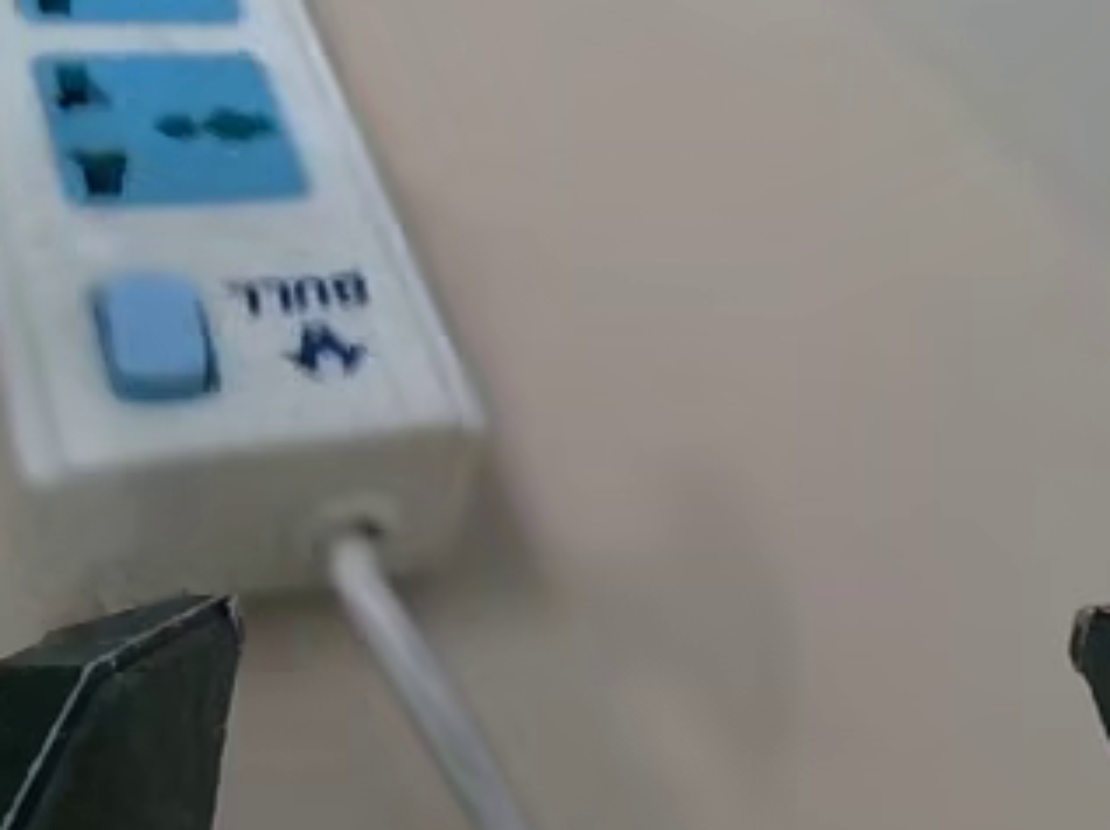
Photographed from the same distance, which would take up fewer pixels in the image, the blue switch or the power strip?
The blue switch.
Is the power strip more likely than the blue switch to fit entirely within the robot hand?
No.
